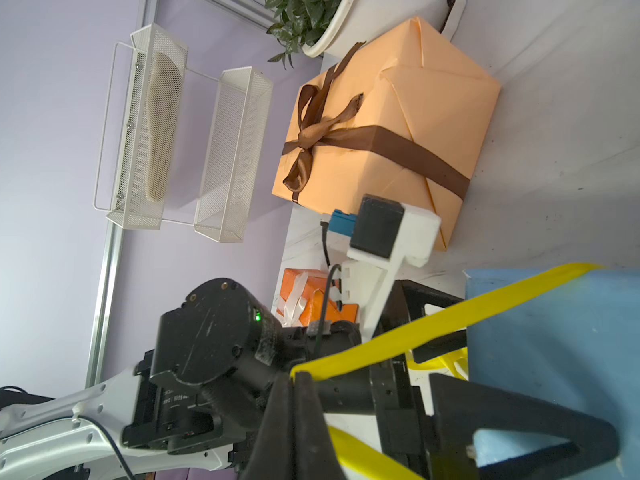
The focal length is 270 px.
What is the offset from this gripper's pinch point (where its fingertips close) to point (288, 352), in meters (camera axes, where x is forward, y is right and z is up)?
(0.082, -0.012, -0.020)

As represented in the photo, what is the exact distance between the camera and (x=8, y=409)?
0.757 feet

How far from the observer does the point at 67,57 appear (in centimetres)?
46.7

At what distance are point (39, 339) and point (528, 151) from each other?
886mm

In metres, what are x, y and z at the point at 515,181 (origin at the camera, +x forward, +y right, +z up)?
(0.266, 0.175, 0.050)

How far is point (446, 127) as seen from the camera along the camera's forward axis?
25.7cm

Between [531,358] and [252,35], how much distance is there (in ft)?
2.43

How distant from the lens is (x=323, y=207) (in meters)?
0.28

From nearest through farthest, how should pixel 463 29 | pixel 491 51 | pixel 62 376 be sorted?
pixel 491 51
pixel 463 29
pixel 62 376

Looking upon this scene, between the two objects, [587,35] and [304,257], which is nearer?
[587,35]

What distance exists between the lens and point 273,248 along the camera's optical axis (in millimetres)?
743

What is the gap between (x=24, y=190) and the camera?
471 mm

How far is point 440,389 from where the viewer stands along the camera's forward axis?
0.14m

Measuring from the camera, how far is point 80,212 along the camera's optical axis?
522 mm

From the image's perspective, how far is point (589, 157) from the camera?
0.741ft

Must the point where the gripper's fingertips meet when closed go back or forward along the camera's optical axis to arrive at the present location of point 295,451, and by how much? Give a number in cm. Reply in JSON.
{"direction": "back", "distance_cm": 2.8}

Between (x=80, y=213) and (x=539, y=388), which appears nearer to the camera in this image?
(x=539, y=388)

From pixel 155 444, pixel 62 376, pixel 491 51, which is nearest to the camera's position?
pixel 155 444

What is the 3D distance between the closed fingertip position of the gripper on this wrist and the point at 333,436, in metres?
0.03

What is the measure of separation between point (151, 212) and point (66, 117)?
0.880ft

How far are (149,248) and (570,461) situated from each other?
69.1cm

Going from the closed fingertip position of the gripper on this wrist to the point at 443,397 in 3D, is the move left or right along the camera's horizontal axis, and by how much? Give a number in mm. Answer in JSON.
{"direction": "right", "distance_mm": 67}

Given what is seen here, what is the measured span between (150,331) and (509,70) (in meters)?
0.79

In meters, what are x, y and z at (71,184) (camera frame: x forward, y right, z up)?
(0.506, -0.521, 0.109)

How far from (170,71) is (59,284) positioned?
48.3cm

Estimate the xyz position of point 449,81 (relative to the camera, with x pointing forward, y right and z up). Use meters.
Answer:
(0.248, 0.111, 0.130)

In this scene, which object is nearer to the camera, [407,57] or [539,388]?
[539,388]
